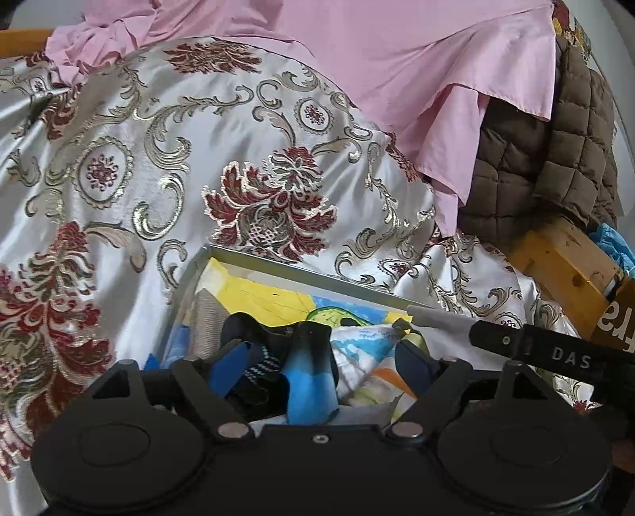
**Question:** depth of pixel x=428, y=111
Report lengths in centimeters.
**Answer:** About 62.1 centimeters.

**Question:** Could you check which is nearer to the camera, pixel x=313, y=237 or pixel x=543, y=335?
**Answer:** Pixel x=543, y=335.

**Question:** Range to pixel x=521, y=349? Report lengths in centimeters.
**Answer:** About 14.2 centimeters.

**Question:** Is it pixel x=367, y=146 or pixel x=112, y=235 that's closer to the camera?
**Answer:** Pixel x=112, y=235.

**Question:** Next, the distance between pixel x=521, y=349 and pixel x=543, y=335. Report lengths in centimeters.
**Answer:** About 1.8 centimeters.

